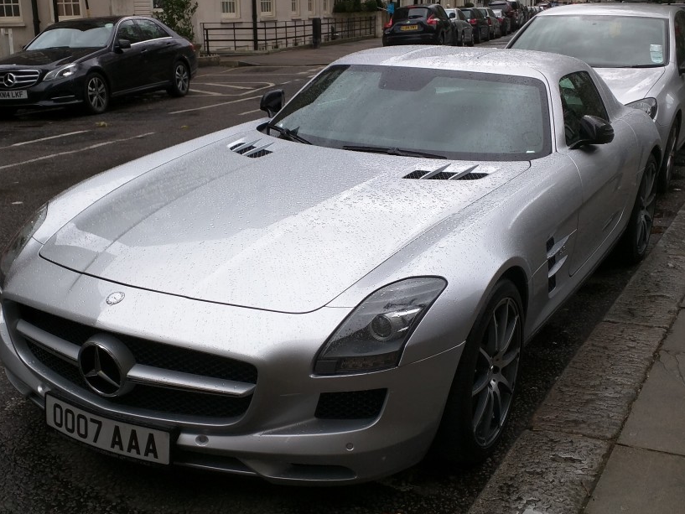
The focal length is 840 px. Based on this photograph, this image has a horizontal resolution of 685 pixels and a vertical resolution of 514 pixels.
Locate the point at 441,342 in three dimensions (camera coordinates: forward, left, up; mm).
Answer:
(2677, -312, -269)

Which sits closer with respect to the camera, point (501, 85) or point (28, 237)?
point (28, 237)

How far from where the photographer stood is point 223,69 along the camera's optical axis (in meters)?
23.5

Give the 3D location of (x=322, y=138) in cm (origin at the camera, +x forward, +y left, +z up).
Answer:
(418, 10, 59)

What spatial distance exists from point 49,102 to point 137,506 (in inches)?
439

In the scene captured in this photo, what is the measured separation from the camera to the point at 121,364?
262cm

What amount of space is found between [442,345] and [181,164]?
6.02 feet

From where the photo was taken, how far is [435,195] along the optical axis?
11.0ft

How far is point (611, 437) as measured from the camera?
3257mm

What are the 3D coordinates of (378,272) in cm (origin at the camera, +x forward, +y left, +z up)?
(274, -12, -5)

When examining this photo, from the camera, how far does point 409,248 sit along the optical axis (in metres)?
2.89

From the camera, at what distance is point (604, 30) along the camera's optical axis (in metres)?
8.47

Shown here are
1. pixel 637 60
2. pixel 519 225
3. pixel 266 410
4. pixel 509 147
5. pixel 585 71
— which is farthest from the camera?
pixel 637 60

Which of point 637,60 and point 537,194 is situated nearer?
point 537,194

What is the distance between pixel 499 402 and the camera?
3202 millimetres

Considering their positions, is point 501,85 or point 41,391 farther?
point 501,85

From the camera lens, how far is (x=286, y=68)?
23148 millimetres

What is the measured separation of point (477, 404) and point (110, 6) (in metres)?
26.7

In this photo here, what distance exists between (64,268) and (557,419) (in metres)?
2.00

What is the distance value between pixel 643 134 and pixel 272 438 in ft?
12.5

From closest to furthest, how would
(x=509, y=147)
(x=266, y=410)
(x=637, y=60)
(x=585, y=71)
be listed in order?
1. (x=266, y=410)
2. (x=509, y=147)
3. (x=585, y=71)
4. (x=637, y=60)

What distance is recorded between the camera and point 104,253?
2.98m

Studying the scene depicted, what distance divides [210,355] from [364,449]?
56 cm
